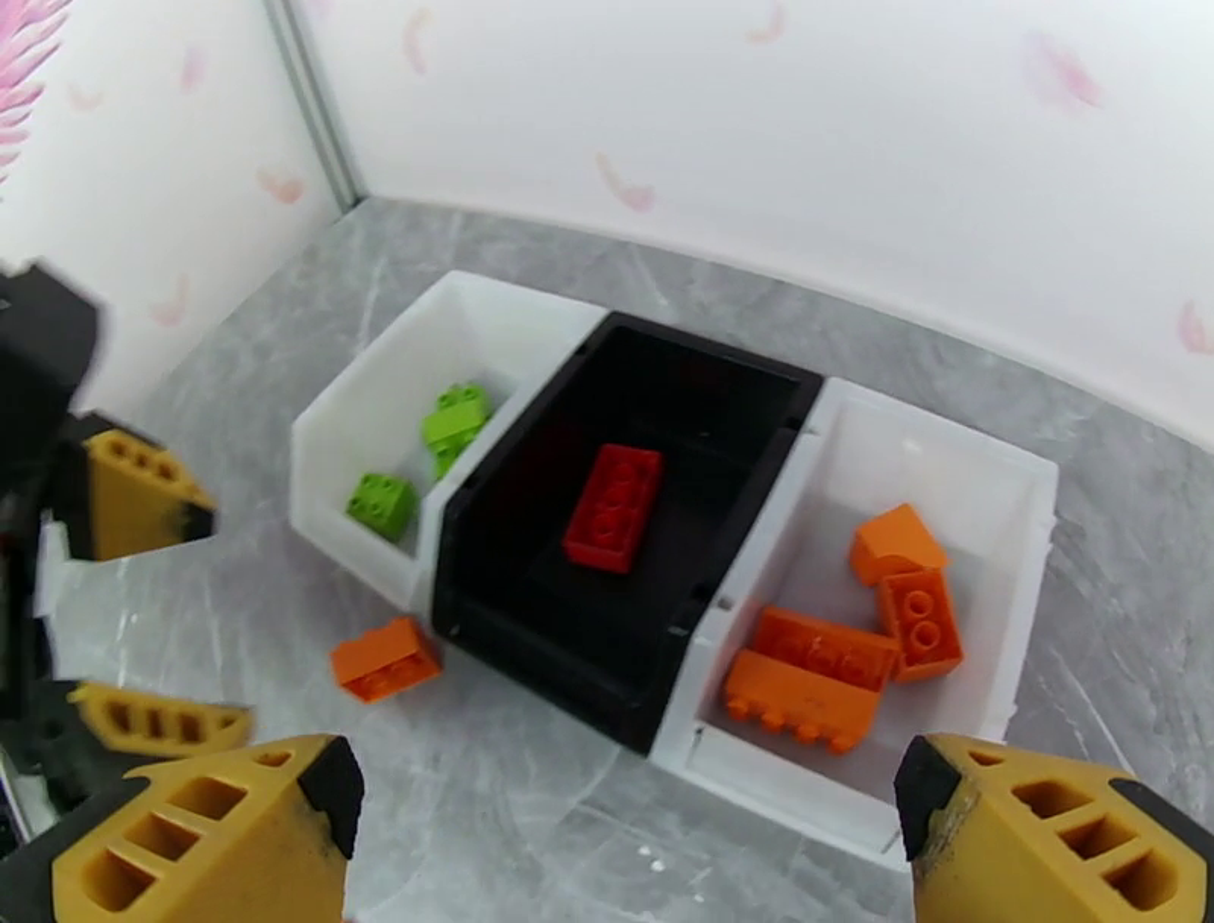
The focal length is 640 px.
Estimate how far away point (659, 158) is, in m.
0.47
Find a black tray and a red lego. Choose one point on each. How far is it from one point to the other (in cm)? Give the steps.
Black tray: pixel (597, 639), depth ≈ 30.3 cm
Red lego: pixel (609, 521), depth ≈ 31.8 cm
Offset across the image ≈ 5.7 cm
Depth offset = 31.8 - 30.3 = 1.5 cm
Total distance = √(offset across the image² + depth offset²) = √(5.7² + 1.5²) = 5.9 cm
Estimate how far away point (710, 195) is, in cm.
46.6
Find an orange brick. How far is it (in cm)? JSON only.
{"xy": [386, 661], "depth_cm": 27.6}
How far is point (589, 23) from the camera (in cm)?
39.6
